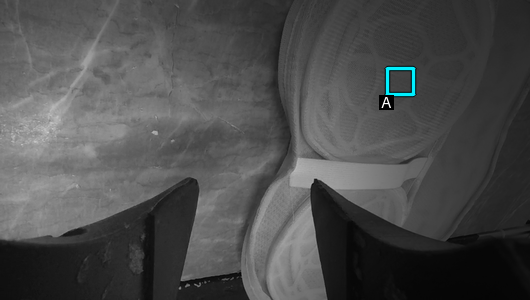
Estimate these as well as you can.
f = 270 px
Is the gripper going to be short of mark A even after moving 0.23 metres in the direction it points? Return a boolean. false
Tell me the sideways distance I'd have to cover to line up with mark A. right: 0.109 metres
